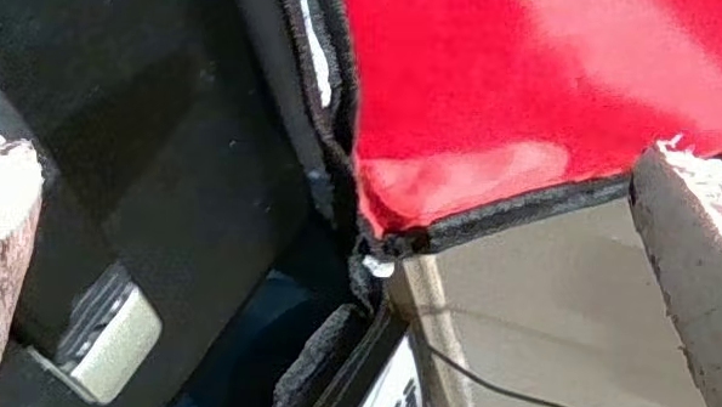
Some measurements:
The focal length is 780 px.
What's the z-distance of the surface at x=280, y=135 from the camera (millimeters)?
~243 mm
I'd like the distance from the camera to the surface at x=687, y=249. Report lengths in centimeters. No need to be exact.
~11 cm
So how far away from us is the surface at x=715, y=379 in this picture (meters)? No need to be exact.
~0.10 m
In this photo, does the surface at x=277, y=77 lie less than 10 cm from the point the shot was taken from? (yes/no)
no
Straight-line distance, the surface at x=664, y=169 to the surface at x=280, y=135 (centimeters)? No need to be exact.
~14 cm
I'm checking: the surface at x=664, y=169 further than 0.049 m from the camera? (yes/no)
yes
